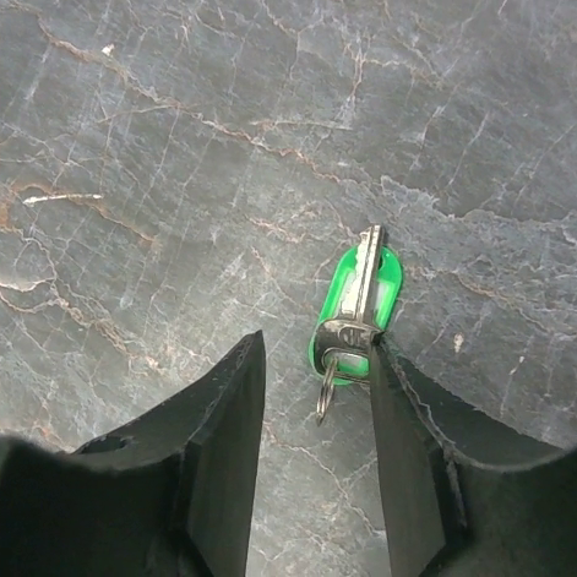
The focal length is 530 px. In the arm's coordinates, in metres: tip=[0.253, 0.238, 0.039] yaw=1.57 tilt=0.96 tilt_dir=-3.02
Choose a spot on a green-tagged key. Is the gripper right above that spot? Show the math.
Green-tagged key: pixel (365, 288)
Spot straight below the gripper: (329, 340)
Gap right in the image ≈ 0.011 m
Gap up in the image ≈ 0.017 m
Image right, in the arm's axes = (cos(yaw), sin(yaw)) = (cos(1.57), sin(1.57)) = (0.001, 1.000)
Image up, in the arm's axes = (-sin(yaw), cos(yaw)) = (-1.000, 0.001)
Move = gap right · image right + gap up · image up = 0.011 · (0.001, 1.000) + 0.017 · (-1.000, 0.001) = (-0.017, 0.011) m
Goal = tip + move = (0.253, 0.238) + (-0.017, 0.011) = (0.236, 0.249) m
Length of the move = √((-0.017)² + 0.011²) = 0.02025 m
Lined up (within 0.02 m)? 0.02025 ≥ 0.02, so no
